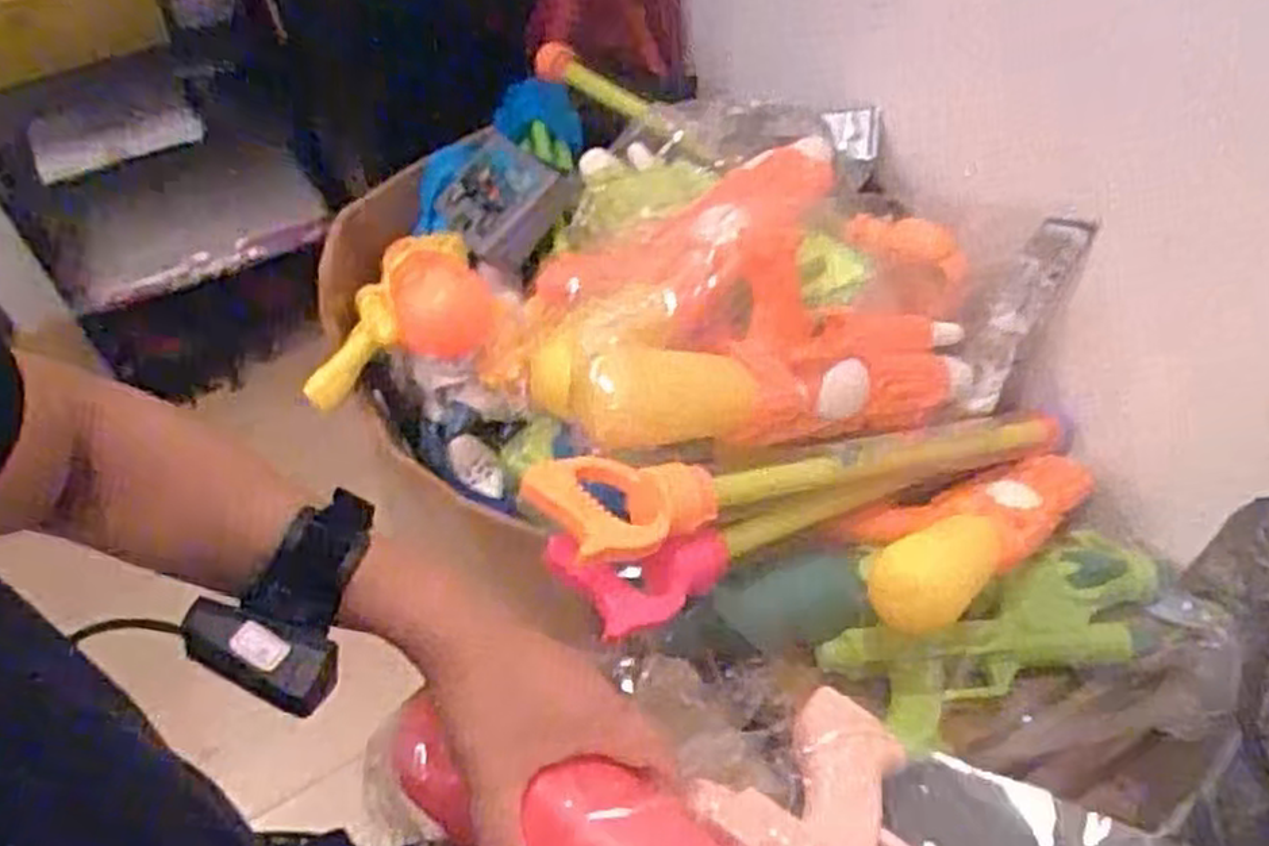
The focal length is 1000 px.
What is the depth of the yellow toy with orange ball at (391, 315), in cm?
90.9
